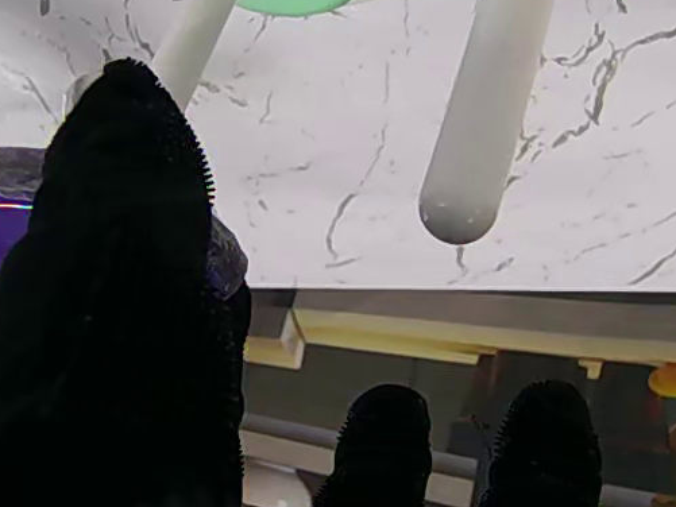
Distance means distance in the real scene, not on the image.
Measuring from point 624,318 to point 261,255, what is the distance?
310 mm

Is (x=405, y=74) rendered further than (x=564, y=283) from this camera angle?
No

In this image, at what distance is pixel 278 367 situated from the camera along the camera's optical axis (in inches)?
34.31

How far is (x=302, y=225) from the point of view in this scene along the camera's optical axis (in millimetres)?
460

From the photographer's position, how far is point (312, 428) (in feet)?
2.655

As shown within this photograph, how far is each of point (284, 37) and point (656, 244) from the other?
0.192 m

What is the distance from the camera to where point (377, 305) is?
0.779 metres

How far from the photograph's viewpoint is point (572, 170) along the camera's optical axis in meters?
0.300

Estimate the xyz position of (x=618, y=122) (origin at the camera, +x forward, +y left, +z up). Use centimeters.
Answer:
(26.3, -10.1, 4.7)

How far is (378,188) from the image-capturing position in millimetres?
377

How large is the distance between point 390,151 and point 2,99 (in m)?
0.231

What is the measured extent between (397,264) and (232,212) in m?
0.112

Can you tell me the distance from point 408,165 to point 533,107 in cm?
8.6

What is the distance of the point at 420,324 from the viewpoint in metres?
0.739

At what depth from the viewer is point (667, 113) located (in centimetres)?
24.9

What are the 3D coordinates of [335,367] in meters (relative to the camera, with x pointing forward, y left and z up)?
(0.820, 0.003, -0.126)

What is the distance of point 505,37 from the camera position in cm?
9.5

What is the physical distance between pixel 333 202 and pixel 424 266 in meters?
0.080

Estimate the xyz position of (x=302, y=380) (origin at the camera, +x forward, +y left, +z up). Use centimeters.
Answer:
(84.1, 4.0, -14.4)
